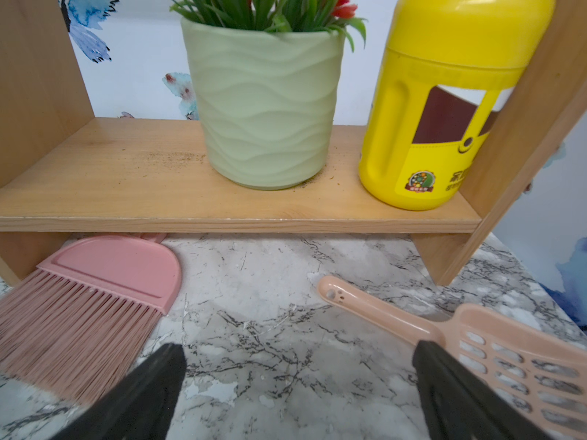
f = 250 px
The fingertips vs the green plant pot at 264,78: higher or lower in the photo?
The fingertips are lower in the photo.
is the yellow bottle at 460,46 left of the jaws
No.
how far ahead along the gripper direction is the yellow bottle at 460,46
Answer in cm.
7.7 centimeters in the pointing direction.
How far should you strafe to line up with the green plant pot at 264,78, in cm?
About 1.6 centimeters to the left, I think.
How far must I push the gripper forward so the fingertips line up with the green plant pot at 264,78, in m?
0.089 meters from the fingertips.
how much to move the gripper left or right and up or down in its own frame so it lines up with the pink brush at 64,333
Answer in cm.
Move 15.6 centimeters to the left and 5.2 centimeters down.
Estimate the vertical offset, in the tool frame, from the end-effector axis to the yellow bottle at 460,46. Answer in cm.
You'd move 10.4 centimeters up.
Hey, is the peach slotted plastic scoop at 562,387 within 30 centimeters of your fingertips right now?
Yes.
